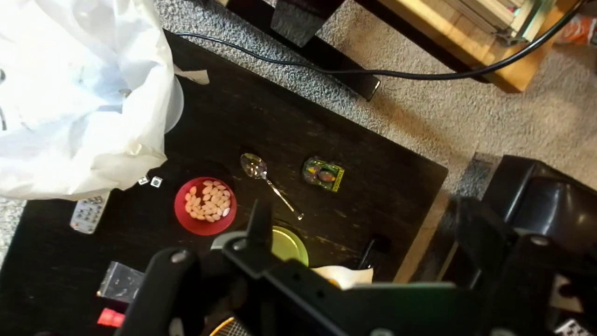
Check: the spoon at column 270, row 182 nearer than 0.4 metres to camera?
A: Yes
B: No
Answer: B: No
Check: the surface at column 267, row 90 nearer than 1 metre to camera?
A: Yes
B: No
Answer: A: Yes
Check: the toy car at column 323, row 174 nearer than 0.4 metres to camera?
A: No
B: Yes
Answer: A: No
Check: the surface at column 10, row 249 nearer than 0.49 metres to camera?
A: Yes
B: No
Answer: B: No
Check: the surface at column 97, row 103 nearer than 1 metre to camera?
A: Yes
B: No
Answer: A: Yes
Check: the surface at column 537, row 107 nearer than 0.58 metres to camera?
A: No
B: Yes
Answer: A: No
